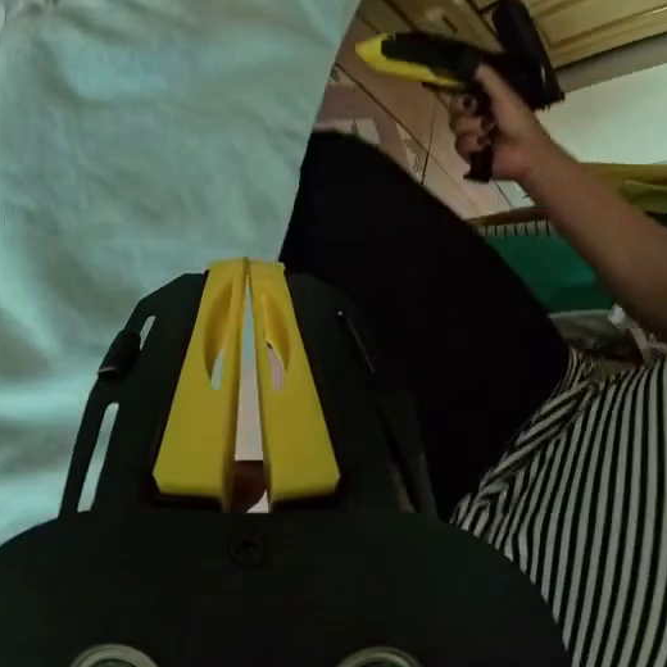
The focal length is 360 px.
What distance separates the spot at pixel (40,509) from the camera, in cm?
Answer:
22.6 cm
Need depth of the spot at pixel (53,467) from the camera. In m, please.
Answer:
0.223 m
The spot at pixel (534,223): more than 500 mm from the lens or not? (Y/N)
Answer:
Y
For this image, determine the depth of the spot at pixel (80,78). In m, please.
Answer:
0.190 m
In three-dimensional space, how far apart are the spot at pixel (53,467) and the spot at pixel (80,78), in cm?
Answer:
32.3 cm
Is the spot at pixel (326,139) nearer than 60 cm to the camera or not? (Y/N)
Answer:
Y
